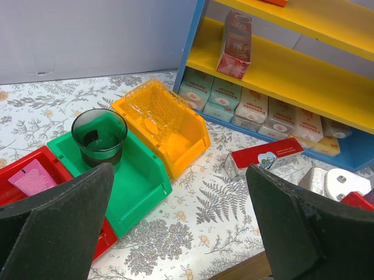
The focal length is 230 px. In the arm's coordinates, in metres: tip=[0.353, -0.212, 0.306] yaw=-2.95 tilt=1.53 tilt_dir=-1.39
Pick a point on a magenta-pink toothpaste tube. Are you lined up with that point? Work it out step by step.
Magenta-pink toothpaste tube: pixel (30, 177)
Where the gripper would land if lowered vertically: (136, 256)
Gap right in the image ~ -0.173 m
Gap up in the image ~ 0.084 m
Image right, in the arm's axes = (cos(yaw), sin(yaw)) = (cos(-2.95), sin(-2.95)) = (-0.982, -0.190)
Image up, in the arm's axes = (-sin(yaw), cos(yaw)) = (0.190, -0.982)
Move = gap right * image right + gap up * image up = -0.173 * (-0.982, -0.190) + 0.084 * (0.190, -0.982) = (0.186, -0.050) m
Goal = tip + move = (0.353, -0.212) + (0.186, -0.050) = (0.539, -0.262) m
Distance to move = sqrt(0.186**2 + (-0.050)**2) = 0.193 m
Lined up (within 0.02 m)? 0.193 >= 0.02, so no
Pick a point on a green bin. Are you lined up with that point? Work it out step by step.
Green bin: pixel (137, 175)
Where the gripper would land if lowered vertically: (136, 256)
Gap right in the image ~ -0.017 m
Gap up in the image ~ 0.141 m
Image right, in the arm's axes = (cos(yaw), sin(yaw)) = (cos(-2.95), sin(-2.95)) = (-0.982, -0.190)
Image up, in the arm's axes = (-sin(yaw), cos(yaw)) = (0.190, -0.982)
Move = gap right * image right + gap up * image up = -0.017 * (-0.982, -0.190) + 0.141 * (0.190, -0.982) = (0.043, -0.135) m
Goal = tip + move = (0.353, -0.212) + (0.043, -0.135) = (0.396, -0.347) m
Distance to move = sqrt(0.043**2 + (-0.135)**2) = 0.142 m
Lined up (within 0.02 m)? 0.142 >= 0.02, so no
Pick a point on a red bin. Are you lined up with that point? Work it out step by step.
Red bin: pixel (49, 162)
Where the gripper would land if lowered vertically: (136, 256)
Gap right in the image ~ -0.154 m
Gap up in the image ~ 0.108 m
Image right, in the arm's axes = (cos(yaw), sin(yaw)) = (cos(-2.95), sin(-2.95)) = (-0.982, -0.190)
Image up, in the arm's axes = (-sin(yaw), cos(yaw)) = (0.190, -0.982)
Move = gap right * image right + gap up * image up = -0.154 * (-0.982, -0.190) + 0.108 * (0.190, -0.982) = (0.172, -0.077) m
Goal = tip + move = (0.353, -0.212) + (0.172, -0.077) = (0.525, -0.289) m
Distance to move = sqrt(0.172**2 + (-0.077)**2) = 0.188 m
Lined up (within 0.02 m)? 0.188 >= 0.02, so no
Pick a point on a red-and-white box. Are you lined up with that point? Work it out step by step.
Red-and-white box: pixel (266, 156)
Where the gripper would land if lowered vertically: (136, 256)
Gap right in the image ~ 0.242 m
Gap up in the image ~ 0.198 m
Image right, in the arm's axes = (cos(yaw), sin(yaw)) = (cos(-2.95), sin(-2.95)) = (-0.982, -0.190)
Image up, in the arm's axes = (-sin(yaw), cos(yaw)) = (0.190, -0.982)
Move = gap right * image right + gap up * image up = 0.242 * (-0.982, -0.190) + 0.198 * (0.190, -0.982) = (-0.200, -0.240) m
Goal = tip + move = (0.353, -0.212) + (-0.200, -0.240) = (0.153, -0.452) m
Distance to move = sqrt((-0.200)**2 + (-0.240)**2) = 0.312 m
Lined up (within 0.02 m)? 0.312 >= 0.02, so no
